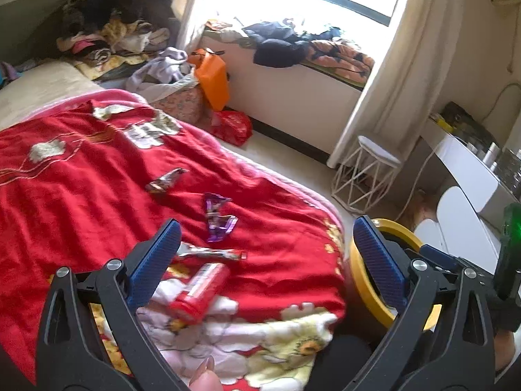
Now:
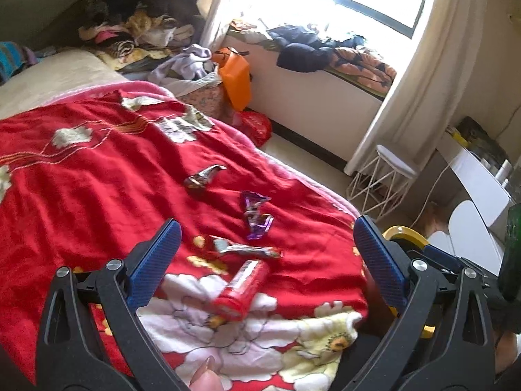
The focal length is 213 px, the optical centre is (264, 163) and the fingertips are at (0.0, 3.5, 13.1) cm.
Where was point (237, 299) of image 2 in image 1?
[190, 303]
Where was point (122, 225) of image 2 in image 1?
[89, 233]
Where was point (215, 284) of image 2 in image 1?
[173, 288]
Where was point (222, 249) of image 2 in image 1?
[182, 253]
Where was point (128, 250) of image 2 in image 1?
[94, 257]
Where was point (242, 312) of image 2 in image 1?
[196, 316]
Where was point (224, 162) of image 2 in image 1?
[188, 165]
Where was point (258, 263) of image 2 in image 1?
[217, 266]
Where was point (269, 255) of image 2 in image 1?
[228, 257]
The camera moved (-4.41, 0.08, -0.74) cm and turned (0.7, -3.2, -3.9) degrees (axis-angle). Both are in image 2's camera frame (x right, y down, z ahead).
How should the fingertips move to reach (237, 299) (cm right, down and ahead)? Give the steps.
Match in image 1: (190, 303)
Lens distortion: too large to triangulate
Estimated depth: about 17.0 cm
Right of the camera: about -2.6 cm
Down from the camera: about 12.9 cm
From the fingertips = (right, down, depth) - fingertips = (-2.6, 12.9, 17.0) - (0.0, 3.5, 13.1) = (-2.6, 9.4, 3.9) cm
Between the fingers? no
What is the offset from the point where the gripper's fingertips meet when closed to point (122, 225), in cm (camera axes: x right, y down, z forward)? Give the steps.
Match in image 1: (89, 233)
Lens distortion: too large to triangulate
Estimated depth: about 20.9 cm
Right of the camera: about -17.4 cm
Down from the camera: about 7.6 cm
From the fingertips = (right, down, depth) - fingertips = (-17.4, 7.6, 20.9) - (0.0, 3.5, 13.1) = (-17.4, 4.1, 7.8) cm
Between the fingers? no
